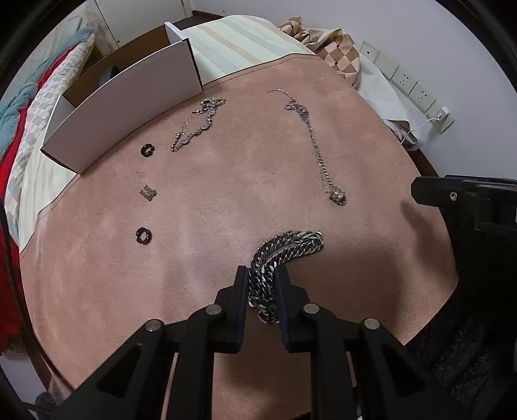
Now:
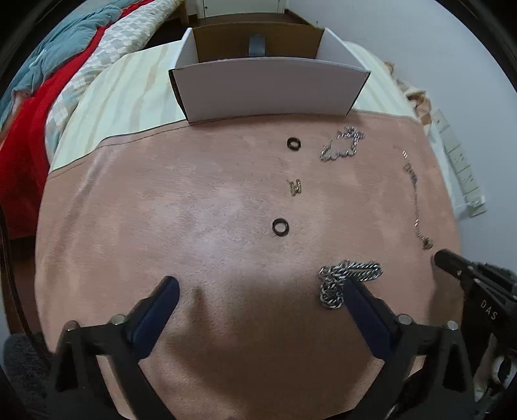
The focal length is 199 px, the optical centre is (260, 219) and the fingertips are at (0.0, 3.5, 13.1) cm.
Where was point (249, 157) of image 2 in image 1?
[116, 183]
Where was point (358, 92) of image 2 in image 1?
[194, 62]
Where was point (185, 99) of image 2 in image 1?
[64, 160]
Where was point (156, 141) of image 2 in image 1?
[65, 201]
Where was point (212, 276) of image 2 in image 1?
[113, 296]
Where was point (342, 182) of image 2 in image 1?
[199, 163]
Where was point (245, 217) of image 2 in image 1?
[120, 238]
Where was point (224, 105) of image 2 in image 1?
[92, 148]
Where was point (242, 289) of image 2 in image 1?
[133, 302]
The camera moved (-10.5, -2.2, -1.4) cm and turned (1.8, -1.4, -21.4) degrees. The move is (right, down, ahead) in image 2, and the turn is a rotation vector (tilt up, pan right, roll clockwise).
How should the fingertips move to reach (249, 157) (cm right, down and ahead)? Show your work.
In image 1: (116, 183)
Lens distortion: too large to triangulate
Depth ≈ 17.3 cm
Right of the camera ≈ -1.0 cm
Down from the camera ≈ -5.6 cm
Offset = (right, down, depth) - fingertips = (-1.0, -5.6, 17.3) - (0.0, 3.5, 13.1) = (-1.0, -9.1, 4.2) cm
Is that point where the fingertips would close? no
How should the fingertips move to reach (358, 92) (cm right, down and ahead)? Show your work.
In image 1: (194, 62)
Lens distortion: too large to triangulate
Depth ≈ 15.7 cm
Right of the camera ≈ 10.3 cm
Down from the camera ≈ -13.3 cm
Offset = (right, down, depth) - fingertips = (10.3, -13.3, 15.7) - (0.0, 3.5, 13.1) = (10.3, -16.8, 2.6) cm
Is that point where the fingertips would close? no
